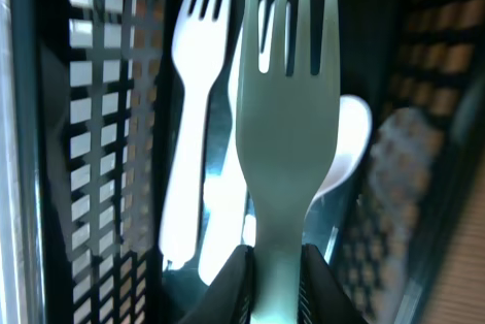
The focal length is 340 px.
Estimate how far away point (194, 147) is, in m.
0.172
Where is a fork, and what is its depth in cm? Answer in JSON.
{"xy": [287, 125], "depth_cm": 8.2}
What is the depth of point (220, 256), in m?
0.193
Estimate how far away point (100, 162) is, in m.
0.127
